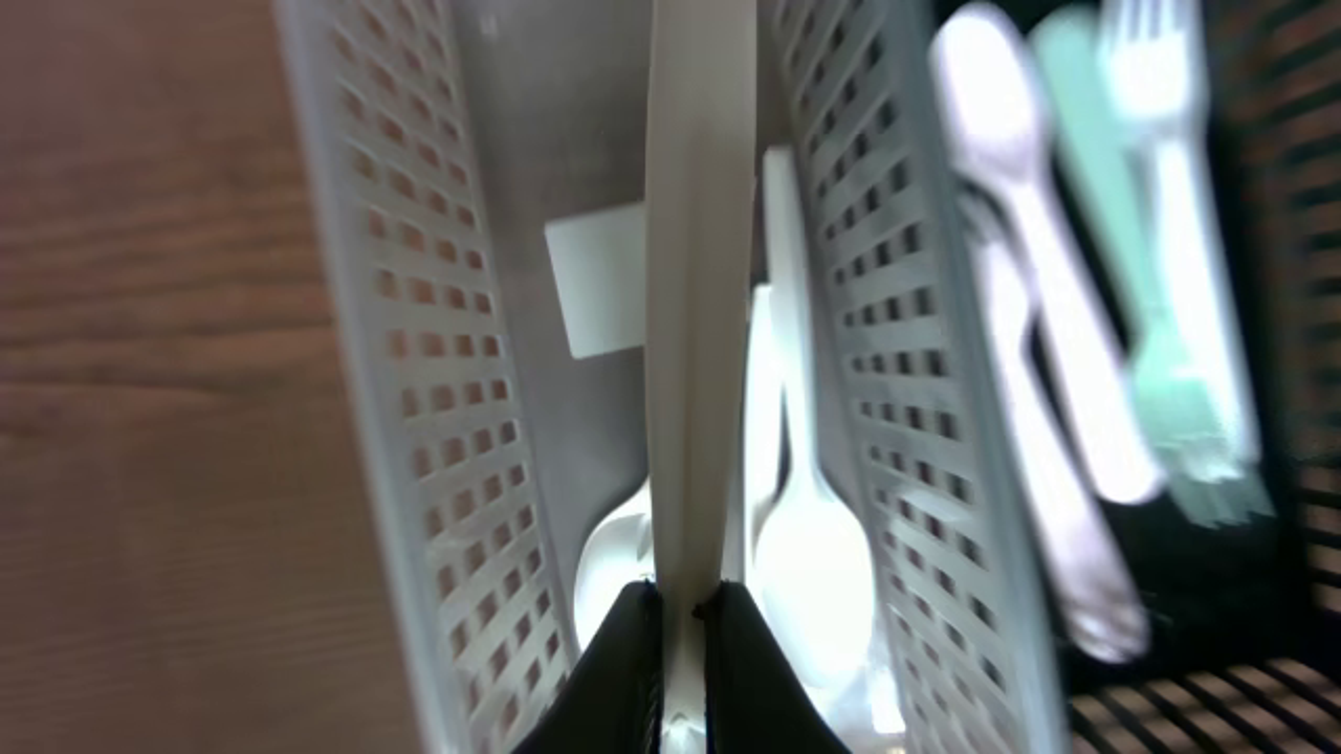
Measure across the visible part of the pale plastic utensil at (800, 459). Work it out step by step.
Actual span ≈ 17.2 cm
Endpoints: (763, 159), (829, 687)
Apparent span = sqrt((829 - 763)^2 + (687 - 159)^2) = 532 px
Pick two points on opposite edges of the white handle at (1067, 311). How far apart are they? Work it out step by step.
Actual span ≈ 10.6 cm
Endpoints: (1023, 185), (1134, 501)
Apparent span = sqrt((1134 - 1023)^2 + (501 - 185)^2) = 335 px
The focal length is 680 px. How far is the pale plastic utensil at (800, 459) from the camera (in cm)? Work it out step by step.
Depth = focal length * actual span / apparent span = 680 * 17.2 / 532 = 22.0 cm
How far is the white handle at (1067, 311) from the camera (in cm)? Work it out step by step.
Depth = focal length * actual span / apparent span = 680 * 10.6 / 335 = 21.5 cm
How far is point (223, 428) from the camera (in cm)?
22.9
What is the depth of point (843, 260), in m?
0.198
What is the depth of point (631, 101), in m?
0.222
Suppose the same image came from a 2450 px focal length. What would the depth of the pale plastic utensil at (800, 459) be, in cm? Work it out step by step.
Depth = focal length * actual span / apparent span = 2450 * 17.2 / 532 = 79.2 cm
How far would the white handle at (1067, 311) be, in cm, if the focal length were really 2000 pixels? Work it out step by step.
Depth = focal length * actual span / apparent span = 2000 * 10.6 / 335 = 63.3 cm
